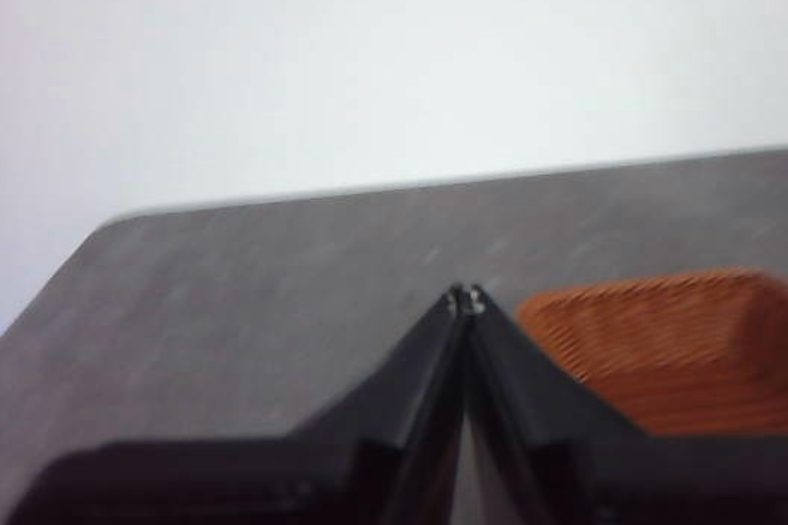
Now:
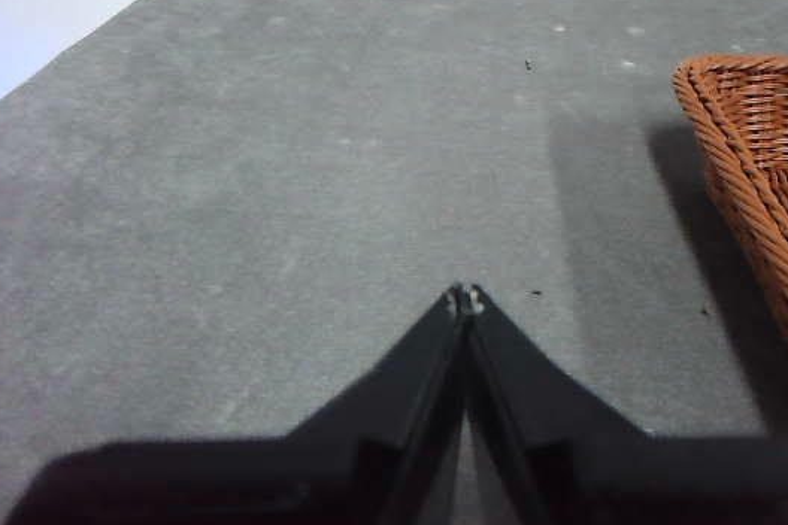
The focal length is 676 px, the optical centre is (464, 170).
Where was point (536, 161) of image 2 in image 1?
hidden
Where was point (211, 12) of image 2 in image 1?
[115, 291]
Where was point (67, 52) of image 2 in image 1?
out of view
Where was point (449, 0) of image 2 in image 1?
[335, 241]
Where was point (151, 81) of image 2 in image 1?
[66, 380]
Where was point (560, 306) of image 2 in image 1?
out of view
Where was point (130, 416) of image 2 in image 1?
out of view
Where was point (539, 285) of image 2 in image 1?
out of view
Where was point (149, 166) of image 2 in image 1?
hidden
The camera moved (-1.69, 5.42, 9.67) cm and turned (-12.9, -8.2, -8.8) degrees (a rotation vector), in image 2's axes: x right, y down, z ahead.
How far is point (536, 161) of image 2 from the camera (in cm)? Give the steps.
Same point in image 1: hidden, so can't triangulate
Depth by eye ≈ 39.2 cm
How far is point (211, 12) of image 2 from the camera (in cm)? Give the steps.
Same point in image 1: (115, 291)
Lens distortion: small
Without the rotation = (115, 291) rotated by (12.9, 8.2, 8.8) degrees = (230, 91)
Parallax in y = 91 − 12 = 79 px
Pixels from centre = 91 − 170 = -79 px
Depth = (focal length × move down − pixels from centre × move ahead) / parallax = (676 × 5.42 − (-79) × 9.67) / 79 = (3663.92 − (-763.93)) / 79 = 4427.85 / 79 = 56.0 cm
